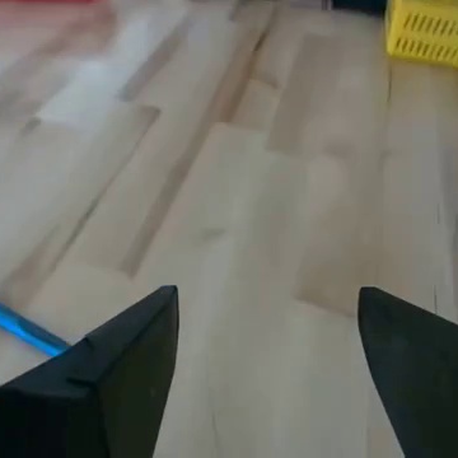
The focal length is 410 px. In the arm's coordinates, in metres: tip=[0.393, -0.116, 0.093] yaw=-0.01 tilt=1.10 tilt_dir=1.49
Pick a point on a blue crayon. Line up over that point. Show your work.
Blue crayon: at (13, 323)
Going straight down, the gripper lands at: (228, 425)
Gap right in the picture: about -0.105 m
Gap up in the picture: about 0.041 m
Picture right, in the arm's axes = (cos(yaw), sin(yaw)) = (cos(-0.01), sin(-0.01)) = (1.000, -0.010)
Picture up, in the arm's axes = (-sin(yaw), cos(yaw)) = (0.010, 1.000)
Move = gap right * picture right + gap up * picture up = -0.105 * (1.000, -0.010) + 0.041 * (0.010, 1.000) = (-0.105, 0.042) m
Goal = tip + move = (0.393, -0.116) + (-0.105, 0.042) = (0.288, -0.074) m
Length of the move = sqrt((-0.105)^2 + 0.042^2) = 0.113 m
Lined up to begin with (within 0.02 m)? 0.113 >= 0.02, so no
